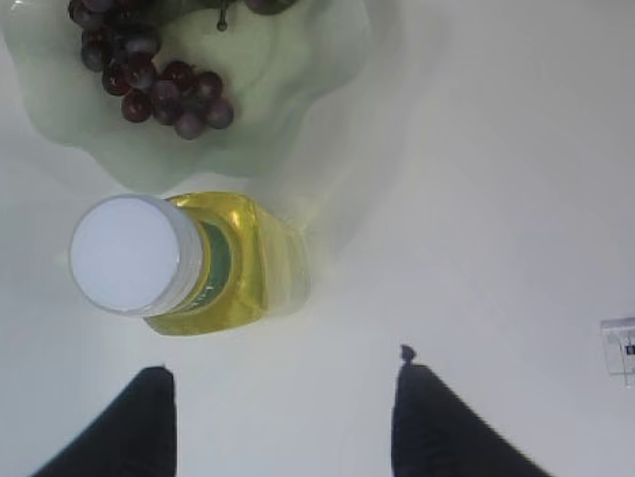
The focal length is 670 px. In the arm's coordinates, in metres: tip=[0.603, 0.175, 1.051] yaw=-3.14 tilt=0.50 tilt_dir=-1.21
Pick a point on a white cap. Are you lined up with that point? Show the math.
White cap: pixel (135, 247)
Spot straight below the gripper: (367, 337)
Offset right in the picture ≈ -0.064 m
Offset up in the picture ≈ 0.037 m
Picture right, in the arm's axes = (cos(yaw), sin(yaw)) = (cos(-3.14), sin(-3.14)) = (-1.000, -0.002)
Picture up, in the arm's axes = (-sin(yaw), cos(yaw)) = (0.002, -1.000)
Move = offset right × picture right + offset up × picture up = -0.064 × (-1.000, -0.002) + 0.037 × (0.002, -1.000) = (0.064, -0.037) m
Target = tip + move = (0.603, 0.175) + (0.064, -0.037) = (0.667, 0.138) m
Length of the move = √(0.064² + (-0.037)²) = 0.074 m
Lined up (within 0.02 m)? 0.074 ≥ 0.02, so no
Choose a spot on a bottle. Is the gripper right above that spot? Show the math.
Bottle: pixel (198, 263)
Spot straight below the gripper: (367, 337)
Offset right in the picture ≈ -0.048 m
Offset up in the picture ≈ 0.033 m
Picture right, in the arm's axes = (cos(yaw), sin(yaw)) = (cos(-3.14), sin(-3.14)) = (-1.000, -0.002)
Picture up, in the arm's axes = (-sin(yaw), cos(yaw)) = (0.002, -1.000)
Move = offset right × picture right + offset up × picture up = -0.048 × (-1.000, -0.002) + 0.033 × (0.002, -1.000) = (0.048, -0.033) m
Target = tip + move = (0.603, 0.175) + (0.048, -0.033) = (0.651, 0.142) m
Length of the move = √(0.048² + (-0.033)²) = 0.058 m
Lined up (within 0.02 m)? 0.058 ≥ 0.02, so no
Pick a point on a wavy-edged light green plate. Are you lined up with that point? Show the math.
Wavy-edged light green plate: pixel (280, 62)
Spot straight below the gripper: (367, 337)
Offset right in the picture ≈ -0.054 m
Offset up in the picture ≈ 0.172 m
Picture right, in the arm's axes = (cos(yaw), sin(yaw)) = (cos(-3.14), sin(-3.14)) = (-1.000, -0.002)
Picture up, in the arm's axes = (-sin(yaw), cos(yaw)) = (0.002, -1.000)
Move = offset right × picture right + offset up × picture up = -0.054 × (-1.000, -0.002) + 0.172 × (0.002, -1.000) = (0.054, -0.172) m
Target = tip + move = (0.603, 0.175) + (0.054, -0.172) = (0.657, 0.003) m
Length of the move = √(0.054² + (-0.172)²) = 0.180 m
Lined up (within 0.02 m)? 0.180 ≥ 0.02, so no
